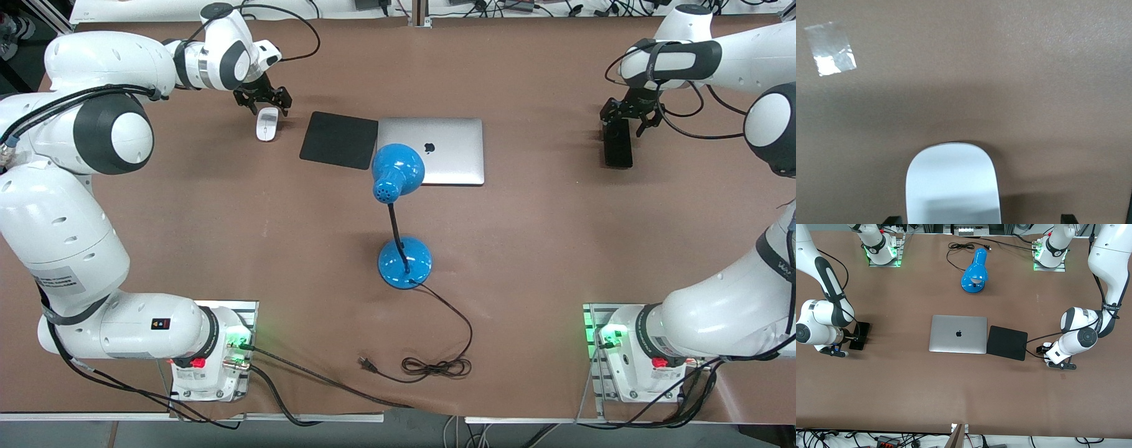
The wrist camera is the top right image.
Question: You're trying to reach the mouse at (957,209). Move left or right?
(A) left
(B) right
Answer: (A) left

